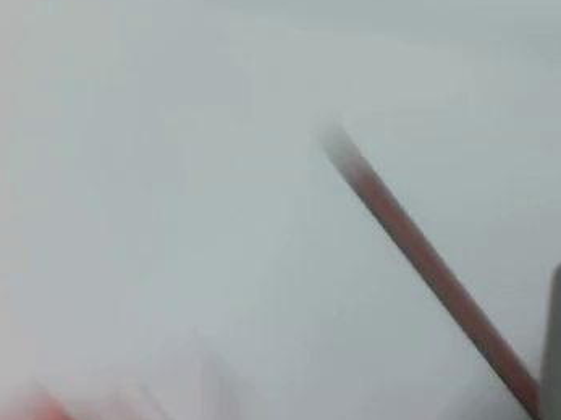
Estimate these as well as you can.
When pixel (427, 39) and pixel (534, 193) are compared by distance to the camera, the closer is pixel (534, 193).
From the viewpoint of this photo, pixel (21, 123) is 70 centimetres away.
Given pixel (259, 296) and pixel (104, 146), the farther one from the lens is pixel (104, 146).
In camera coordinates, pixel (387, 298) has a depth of 49 centimetres.
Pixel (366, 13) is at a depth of 70 centimetres.
